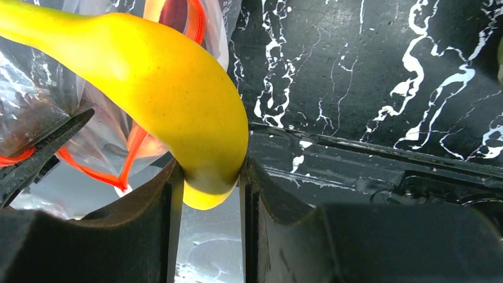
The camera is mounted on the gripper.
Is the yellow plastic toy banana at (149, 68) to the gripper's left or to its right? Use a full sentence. From the hand's current position, the yellow plastic toy banana at (149, 68) is to the left.
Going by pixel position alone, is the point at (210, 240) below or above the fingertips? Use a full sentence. In the image, the point at (210, 240) is below the fingertips.
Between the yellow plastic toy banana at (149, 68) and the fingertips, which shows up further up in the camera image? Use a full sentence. The yellow plastic toy banana at (149, 68) is further up in the camera image.
